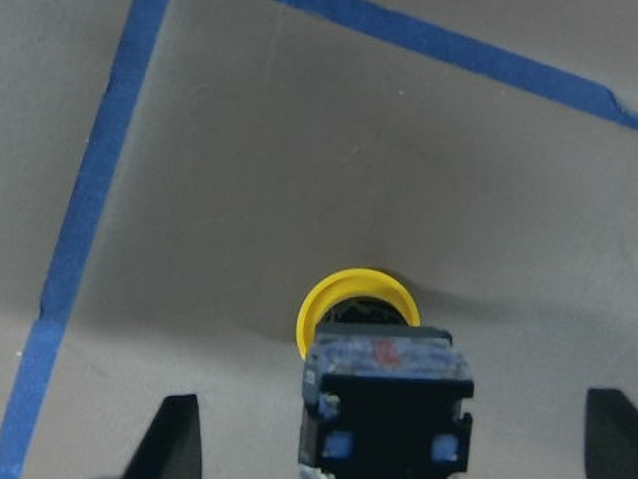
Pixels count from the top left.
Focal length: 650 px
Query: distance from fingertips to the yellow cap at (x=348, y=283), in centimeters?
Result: 4.8 cm.
